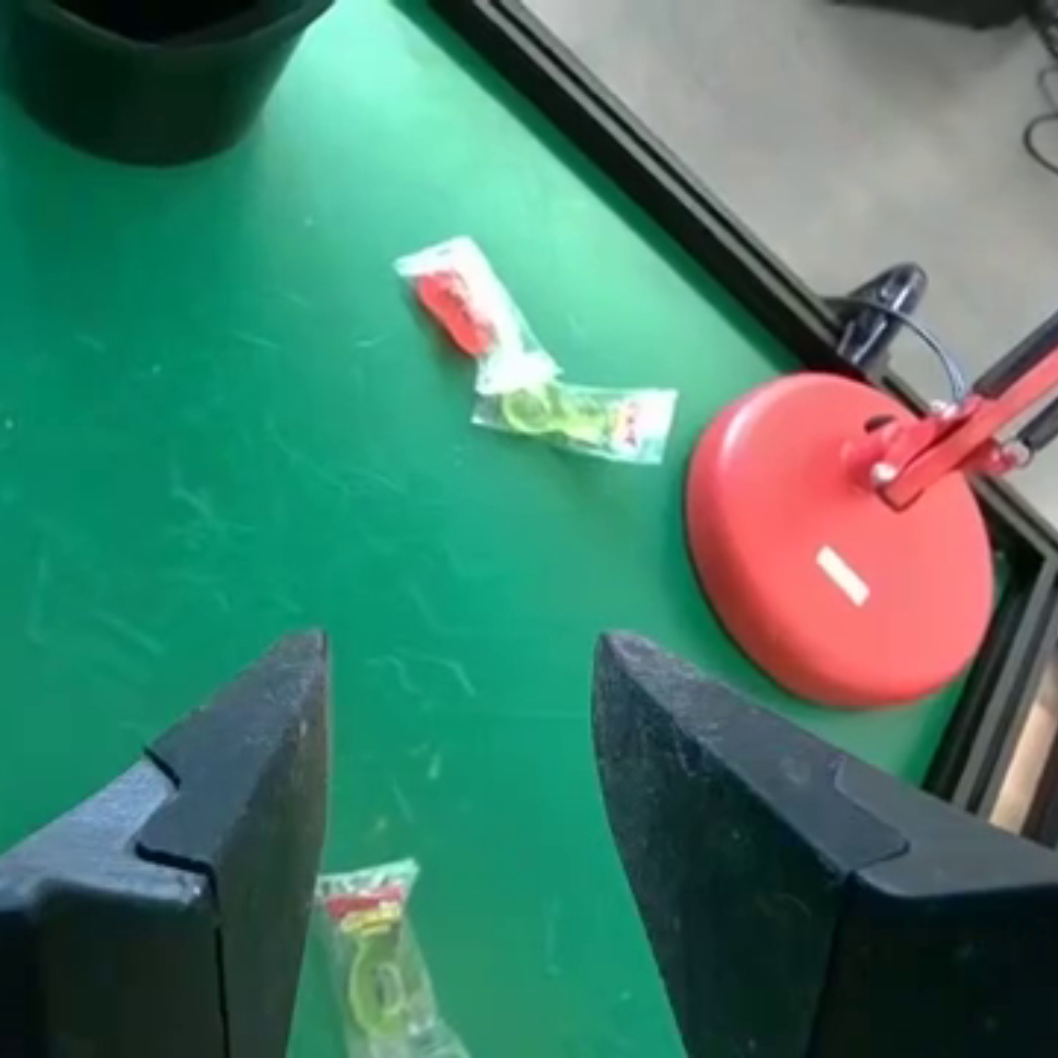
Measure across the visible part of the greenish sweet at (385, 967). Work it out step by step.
True span ≈ 3.1 cm
Edges: (330, 980), (425, 959)
Span in the image = √((425 - 330)² + (980 - 959)²) = 97 px
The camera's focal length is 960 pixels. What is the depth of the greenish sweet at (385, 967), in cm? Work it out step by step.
Depth = focal length · true span / span in the image = 960 · 3.1 / 97 = 30.7 cm
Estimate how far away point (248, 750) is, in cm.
7.6
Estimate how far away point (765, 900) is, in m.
0.069
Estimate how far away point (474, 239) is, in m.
0.413
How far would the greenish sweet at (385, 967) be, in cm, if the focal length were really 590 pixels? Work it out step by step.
Depth = focal length · true span / span in the image = 590 · 3.1 / 97 = 18.9 cm
